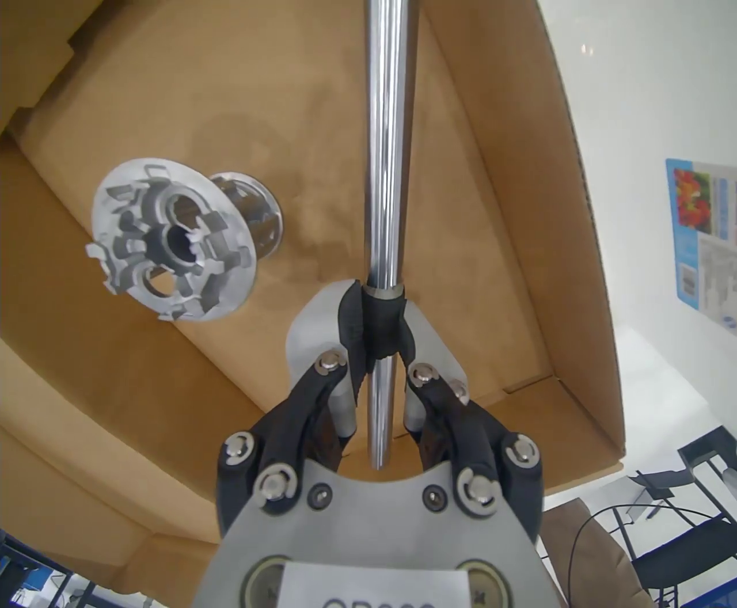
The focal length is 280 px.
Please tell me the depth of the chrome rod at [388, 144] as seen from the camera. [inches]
Its depth is about 4 in.
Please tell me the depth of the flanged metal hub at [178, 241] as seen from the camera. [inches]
Its depth is about 3 in.
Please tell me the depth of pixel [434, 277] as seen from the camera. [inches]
Its depth is about 6 in.
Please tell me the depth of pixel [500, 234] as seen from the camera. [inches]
Its depth is about 5 in.
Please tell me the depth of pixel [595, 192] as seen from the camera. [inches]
Its depth is about 5 in.
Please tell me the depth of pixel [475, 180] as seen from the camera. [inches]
Its depth is about 5 in.
